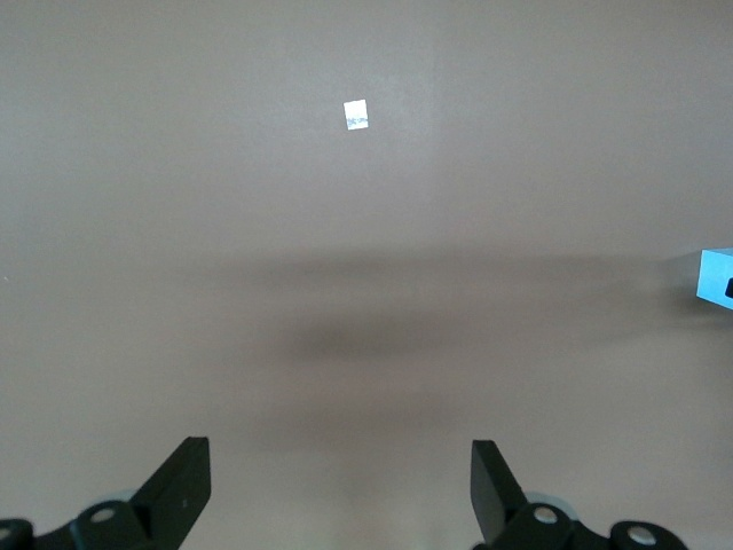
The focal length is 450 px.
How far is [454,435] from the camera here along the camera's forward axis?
60.6 centimetres

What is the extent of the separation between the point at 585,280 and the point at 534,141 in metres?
0.183

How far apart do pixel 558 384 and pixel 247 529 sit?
48.9 cm

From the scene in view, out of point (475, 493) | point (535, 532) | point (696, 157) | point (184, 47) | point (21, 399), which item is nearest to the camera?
point (535, 532)

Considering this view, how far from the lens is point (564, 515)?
0.343ft

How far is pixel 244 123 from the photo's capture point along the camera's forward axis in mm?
500

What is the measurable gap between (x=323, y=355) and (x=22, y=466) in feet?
1.499

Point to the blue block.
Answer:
[718,279]

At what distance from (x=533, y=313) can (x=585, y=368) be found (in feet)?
0.357

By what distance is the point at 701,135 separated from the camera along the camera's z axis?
506 millimetres

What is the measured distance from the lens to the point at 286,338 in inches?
22.36

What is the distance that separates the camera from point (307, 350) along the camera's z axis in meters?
0.572

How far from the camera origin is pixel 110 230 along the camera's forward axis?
0.531m

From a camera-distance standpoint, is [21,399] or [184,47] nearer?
[184,47]

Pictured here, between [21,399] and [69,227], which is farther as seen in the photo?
[21,399]

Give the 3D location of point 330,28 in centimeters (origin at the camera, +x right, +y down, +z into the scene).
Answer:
(-4.3, -27.2, 47.5)

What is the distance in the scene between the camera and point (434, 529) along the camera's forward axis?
2.125ft

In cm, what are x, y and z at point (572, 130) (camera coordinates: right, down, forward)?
(23.1, -17.1, 50.4)
